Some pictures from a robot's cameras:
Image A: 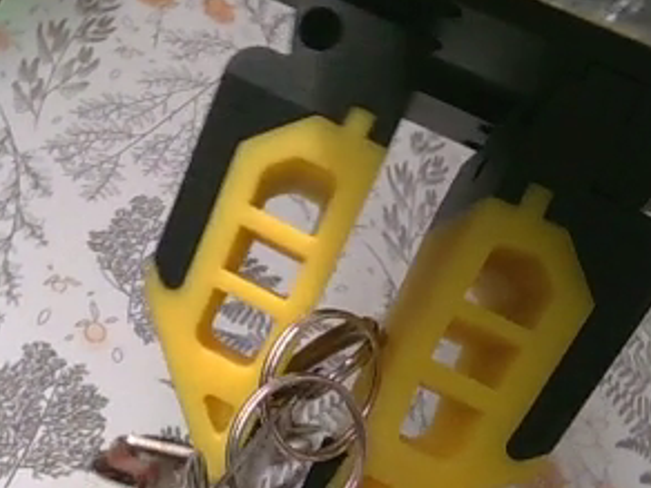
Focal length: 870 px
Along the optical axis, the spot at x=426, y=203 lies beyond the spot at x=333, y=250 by 36.0 centimeters.
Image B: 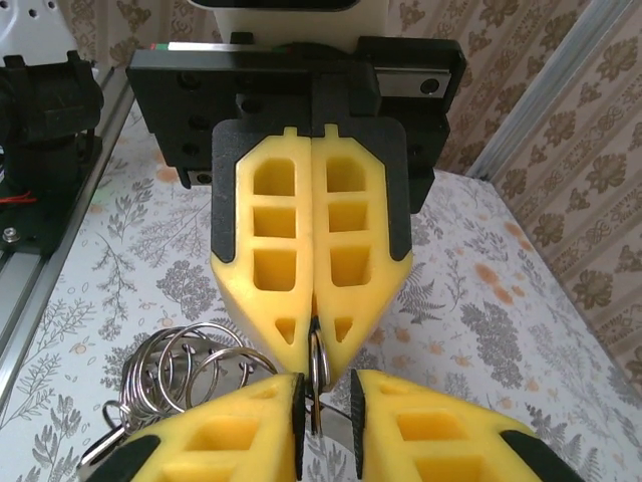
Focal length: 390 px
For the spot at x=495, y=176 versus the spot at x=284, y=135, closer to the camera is the spot at x=284, y=135.
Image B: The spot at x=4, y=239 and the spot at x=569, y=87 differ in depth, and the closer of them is the spot at x=4, y=239.
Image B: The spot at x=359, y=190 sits 11.3 centimeters from the camera.
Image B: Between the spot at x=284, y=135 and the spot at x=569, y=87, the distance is 83.4 centimeters.
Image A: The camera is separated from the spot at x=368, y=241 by 45.6 centimeters.
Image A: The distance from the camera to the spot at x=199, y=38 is 48.0 centimeters.
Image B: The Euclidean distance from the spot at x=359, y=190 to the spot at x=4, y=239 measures 39.5 centimeters.
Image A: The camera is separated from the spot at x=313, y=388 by 13.2 centimeters.
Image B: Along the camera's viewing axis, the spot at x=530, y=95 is 78.0 centimeters out.
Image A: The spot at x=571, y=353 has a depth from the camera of 13.2 centimeters.
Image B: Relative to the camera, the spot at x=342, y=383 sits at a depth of 38.9 centimeters.
